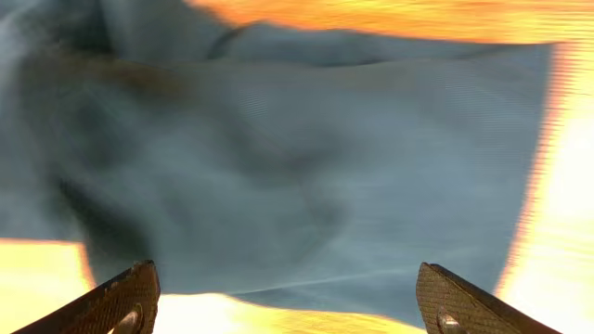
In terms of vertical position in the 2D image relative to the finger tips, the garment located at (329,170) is further up.
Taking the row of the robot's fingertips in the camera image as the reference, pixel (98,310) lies below it.
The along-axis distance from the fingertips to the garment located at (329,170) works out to 100 millimeters.
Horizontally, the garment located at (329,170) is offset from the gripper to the right.
